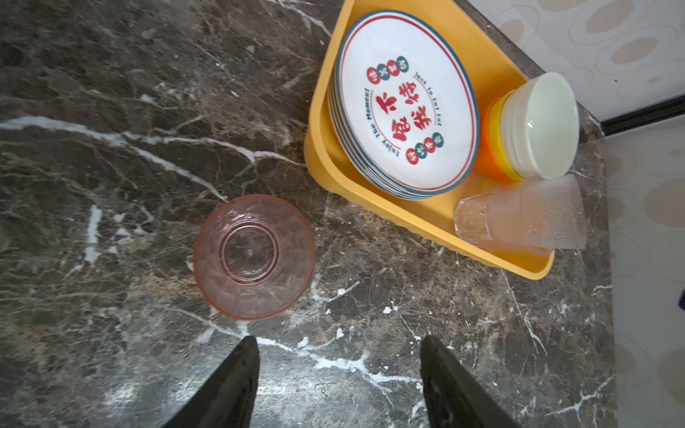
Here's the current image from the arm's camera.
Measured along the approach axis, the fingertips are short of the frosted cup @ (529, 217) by 158 mm.
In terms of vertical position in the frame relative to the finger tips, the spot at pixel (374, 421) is further down.
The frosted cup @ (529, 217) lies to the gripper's right.
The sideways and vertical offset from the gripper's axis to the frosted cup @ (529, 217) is 200 mm to the right and 28 mm down.
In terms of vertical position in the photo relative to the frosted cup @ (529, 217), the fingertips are further down.
